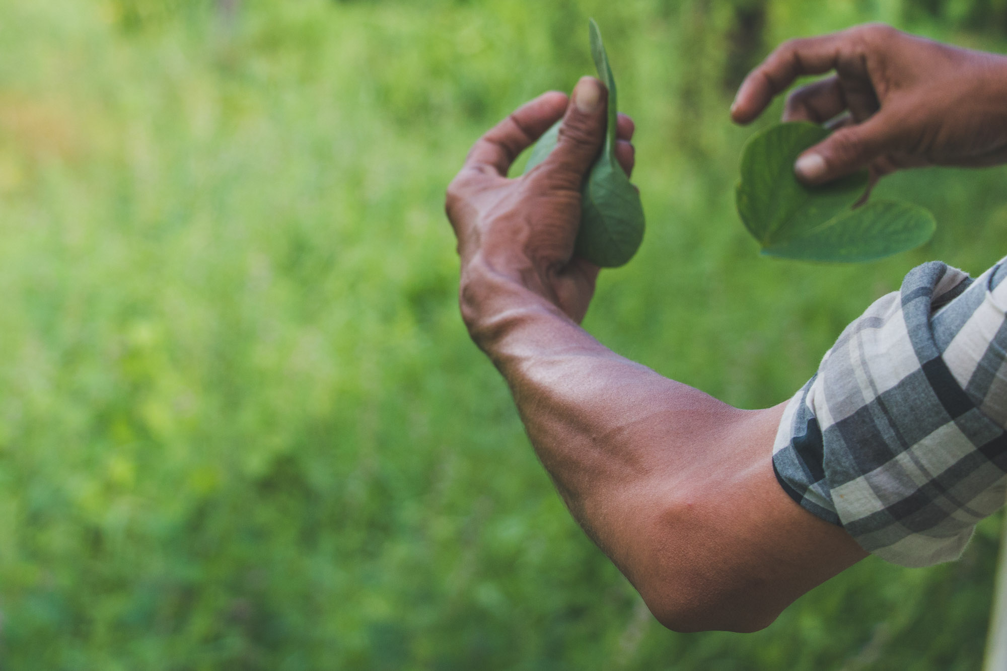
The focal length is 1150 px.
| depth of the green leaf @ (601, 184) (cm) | 64 |
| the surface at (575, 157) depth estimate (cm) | 65 |
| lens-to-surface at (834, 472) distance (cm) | 46 |
